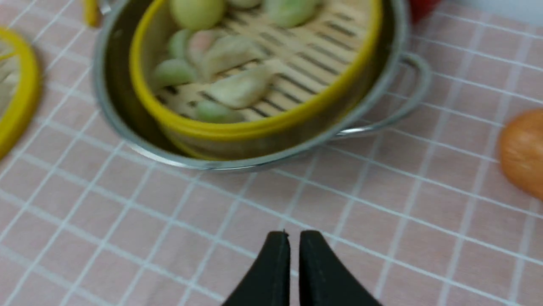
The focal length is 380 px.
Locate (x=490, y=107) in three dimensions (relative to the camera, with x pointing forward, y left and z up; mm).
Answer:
(374, -204, 51)

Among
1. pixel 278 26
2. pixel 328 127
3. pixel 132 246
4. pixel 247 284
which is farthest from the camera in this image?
pixel 278 26

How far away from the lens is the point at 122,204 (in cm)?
36.8

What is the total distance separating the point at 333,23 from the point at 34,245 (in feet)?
1.152

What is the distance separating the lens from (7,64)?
47.3cm

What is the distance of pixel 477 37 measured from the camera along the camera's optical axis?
1.352 ft

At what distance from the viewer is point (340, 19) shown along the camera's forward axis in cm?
37.4

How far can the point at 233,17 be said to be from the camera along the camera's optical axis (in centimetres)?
40.0

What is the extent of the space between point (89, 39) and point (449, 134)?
435mm

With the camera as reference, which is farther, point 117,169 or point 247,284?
point 117,169

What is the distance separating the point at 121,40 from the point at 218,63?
107 mm

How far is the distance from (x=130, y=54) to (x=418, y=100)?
27.2 cm

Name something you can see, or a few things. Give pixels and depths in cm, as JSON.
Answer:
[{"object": "pink tablecloth", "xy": [382, 238], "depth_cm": 32.8}]

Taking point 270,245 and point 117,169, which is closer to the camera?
point 270,245

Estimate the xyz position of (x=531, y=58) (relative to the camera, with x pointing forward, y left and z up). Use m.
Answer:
(0.394, -0.257, 0.104)

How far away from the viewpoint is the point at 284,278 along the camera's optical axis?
9.2 cm

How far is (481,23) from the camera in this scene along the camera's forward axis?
1.376 feet

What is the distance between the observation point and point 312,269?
9.2 cm
